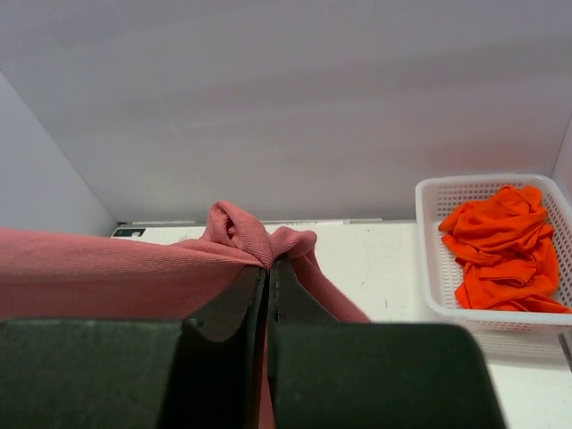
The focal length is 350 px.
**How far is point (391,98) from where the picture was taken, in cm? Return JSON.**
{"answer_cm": 67.5}

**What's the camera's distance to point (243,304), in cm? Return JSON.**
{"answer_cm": 8.8}

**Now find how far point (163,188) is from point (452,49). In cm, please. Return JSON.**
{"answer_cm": 77.3}

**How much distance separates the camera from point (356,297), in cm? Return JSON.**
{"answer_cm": 71.6}

